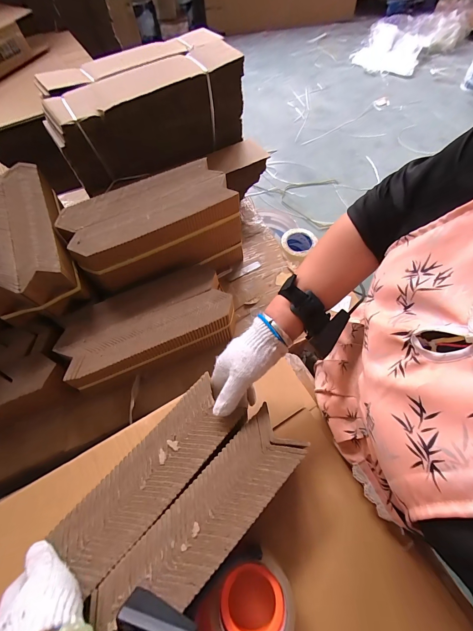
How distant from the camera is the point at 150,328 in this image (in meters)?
0.559

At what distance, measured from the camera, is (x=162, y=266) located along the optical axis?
633mm

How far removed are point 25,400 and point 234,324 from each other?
1.437 ft

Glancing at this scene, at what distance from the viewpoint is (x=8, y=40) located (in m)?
1.140

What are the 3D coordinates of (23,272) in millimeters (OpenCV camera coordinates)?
(-378, -78, 500)

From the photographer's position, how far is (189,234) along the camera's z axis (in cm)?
59.9

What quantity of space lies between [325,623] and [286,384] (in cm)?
30.4

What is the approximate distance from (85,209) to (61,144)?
14.5 centimetres

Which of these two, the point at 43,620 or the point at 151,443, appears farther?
the point at 151,443

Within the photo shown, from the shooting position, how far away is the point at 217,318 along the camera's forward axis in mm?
569

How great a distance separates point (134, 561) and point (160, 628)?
0.267ft

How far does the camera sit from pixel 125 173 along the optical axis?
2.312 feet

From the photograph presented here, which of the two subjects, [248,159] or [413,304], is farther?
[248,159]

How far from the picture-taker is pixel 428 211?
0.273 meters

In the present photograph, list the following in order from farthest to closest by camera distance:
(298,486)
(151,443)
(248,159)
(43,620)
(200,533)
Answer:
(248,159) > (298,486) > (151,443) > (200,533) > (43,620)

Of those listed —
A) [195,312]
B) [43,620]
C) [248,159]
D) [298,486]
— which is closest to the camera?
[43,620]

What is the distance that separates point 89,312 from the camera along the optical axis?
58.4cm

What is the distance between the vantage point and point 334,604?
0.374 m

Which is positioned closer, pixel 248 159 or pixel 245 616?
pixel 245 616

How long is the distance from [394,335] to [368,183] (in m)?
2.361

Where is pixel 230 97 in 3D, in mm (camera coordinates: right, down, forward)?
(-16, -578, 735)

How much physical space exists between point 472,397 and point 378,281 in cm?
15.3

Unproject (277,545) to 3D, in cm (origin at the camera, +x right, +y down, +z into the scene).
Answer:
(5.5, 31.3, 39.8)
